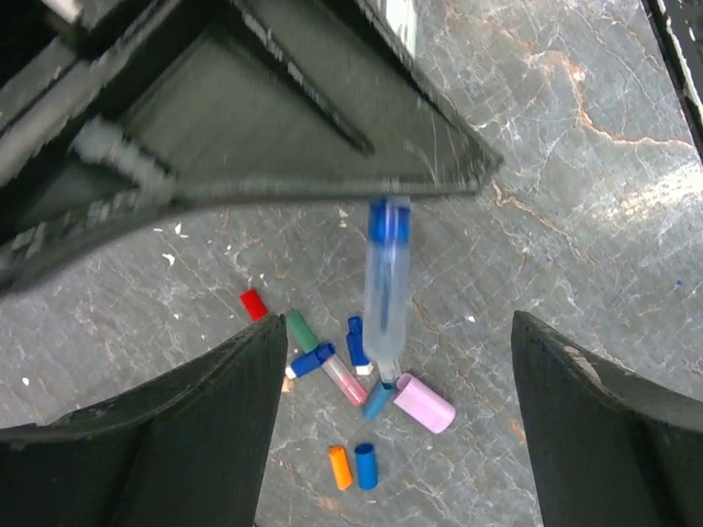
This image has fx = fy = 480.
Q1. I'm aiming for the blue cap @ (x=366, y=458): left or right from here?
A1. left

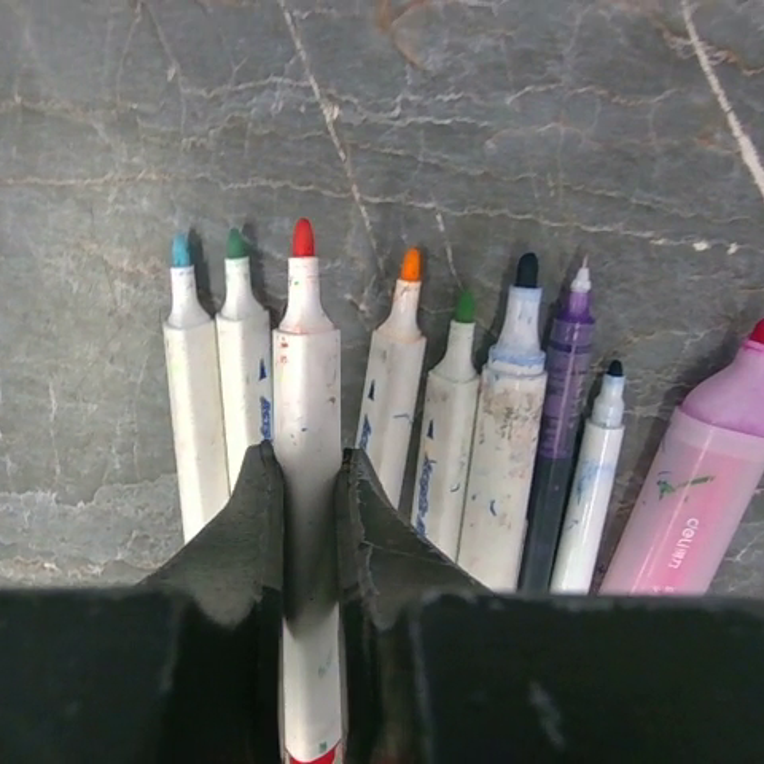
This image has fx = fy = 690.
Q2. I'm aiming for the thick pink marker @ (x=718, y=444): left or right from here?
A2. right

